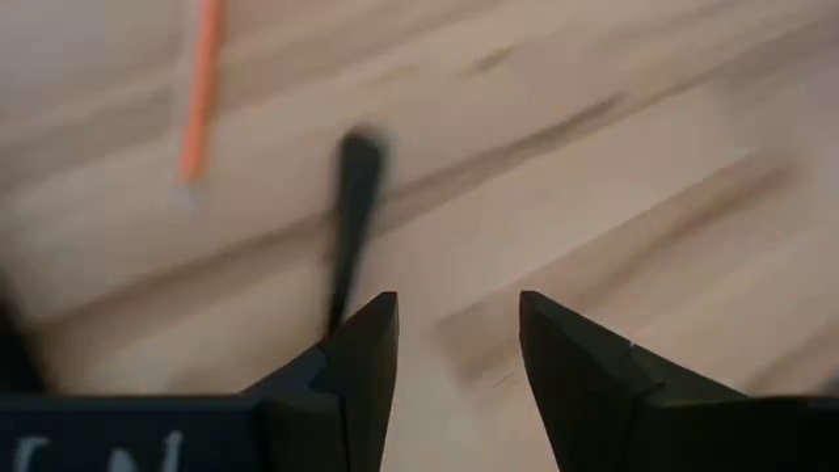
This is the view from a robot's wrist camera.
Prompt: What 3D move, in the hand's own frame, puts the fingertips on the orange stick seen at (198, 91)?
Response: 0.097 m left, 0.054 m up, 0.075 m forward

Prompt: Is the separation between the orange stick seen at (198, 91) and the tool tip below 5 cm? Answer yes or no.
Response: No

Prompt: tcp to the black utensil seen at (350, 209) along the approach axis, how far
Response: 0.066 m

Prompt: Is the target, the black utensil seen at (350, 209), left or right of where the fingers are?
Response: Left

